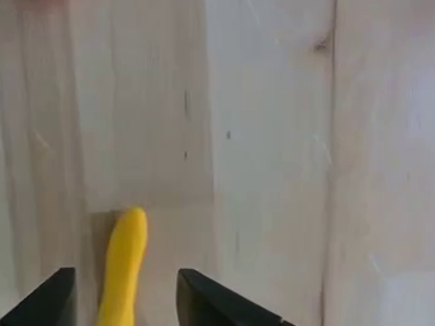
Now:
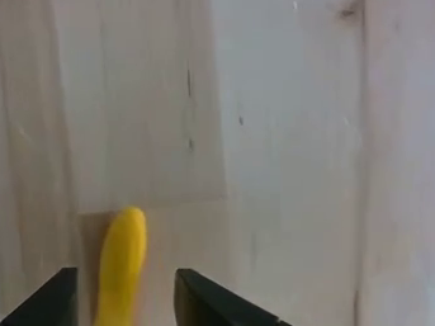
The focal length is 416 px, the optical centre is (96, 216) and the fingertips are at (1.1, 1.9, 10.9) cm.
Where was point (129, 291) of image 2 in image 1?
[131, 280]
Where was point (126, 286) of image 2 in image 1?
[128, 275]
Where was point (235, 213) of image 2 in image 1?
[221, 213]
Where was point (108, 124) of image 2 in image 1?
[116, 136]
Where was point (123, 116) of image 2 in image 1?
[129, 129]
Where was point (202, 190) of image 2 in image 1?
[194, 193]
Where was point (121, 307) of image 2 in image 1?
[123, 293]
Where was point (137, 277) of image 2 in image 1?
[138, 267]
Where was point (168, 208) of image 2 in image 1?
[165, 208]
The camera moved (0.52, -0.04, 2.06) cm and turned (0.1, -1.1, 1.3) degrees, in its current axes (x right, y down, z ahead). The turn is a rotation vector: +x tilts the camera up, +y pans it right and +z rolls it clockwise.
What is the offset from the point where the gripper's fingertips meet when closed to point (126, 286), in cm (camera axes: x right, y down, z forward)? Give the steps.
Match in image 1: (128, 275)
Lens distortion: small
Corrected for the turn = (128, 275) rotated by (-0.1, 1.1, -1.3) degrees = (137, 275)
Disparity in x = 137 - 126 = 11 px
Pixels from centre = 137 - 96 = 41 px
Depth = (focal length × move right - pixels from centre × move ahead) / disparity = (416 × 0.52 - 41 × 2.06) / 11 = (216.32 - 84.46) / 11 = 131.86 / 11 = 12.0 cm
Right of the camera = (x - centre x) × depth / focal length = (126 - 96) × 12.0 / 416 = 0.9 cm
Down from the camera = (y - centre y) × depth / focal length = (286 - 216) × 12.0 / 416 = 2.0 cm
From the fingertips = (right, down, depth) - fingertips = (0.9, 2.0, 12.0) - (1.1, 1.9, 10.9) = (-0.2, 0.1, 1.1) cm
Between the fingers? maybe
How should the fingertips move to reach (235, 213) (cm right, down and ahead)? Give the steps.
Match in image 1: (221, 213)
Lens distortion: small
Corrected for the turn = (221, 213) rotated by (-0.1, 1.1, -1.3) degrees = (230, 211)
Disparity in x = 230 - 235 = -5 px, too small to triangulate
Depth ≈ 12.4 cm
Right of the camera = (x - centre x) × depth / focal length = (235 - 96) × 12.4 / 416 = 4.1 cm
Down from the camera = (y - centre y) × depth / focal length = (213 - 216) × 12.4 / 416 = -0.1 cm
From the fingertips = (right, down, depth) - fingertips = (4.1, -0.1, 12.4) - (1.1, 1.9, 10.9) = (3.0, -2.0, 1.5) cm
Between the fingers? no
